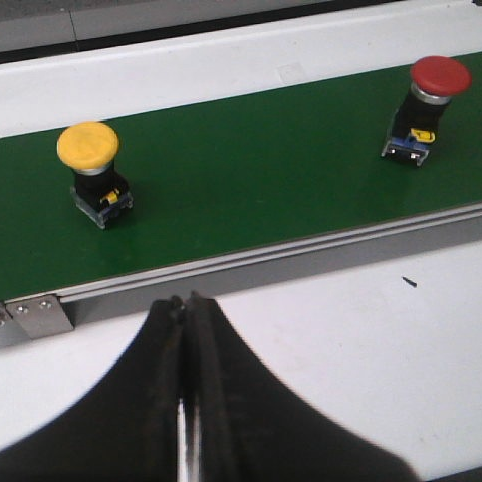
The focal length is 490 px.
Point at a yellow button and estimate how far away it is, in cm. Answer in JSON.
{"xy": [87, 145], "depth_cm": 31.1}
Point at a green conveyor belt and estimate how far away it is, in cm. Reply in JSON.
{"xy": [244, 173], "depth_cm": 38.5}
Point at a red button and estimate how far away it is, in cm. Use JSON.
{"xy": [440, 75], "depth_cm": 33.8}
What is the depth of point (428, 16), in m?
0.59
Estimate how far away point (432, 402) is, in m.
0.36
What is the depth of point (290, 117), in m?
0.42
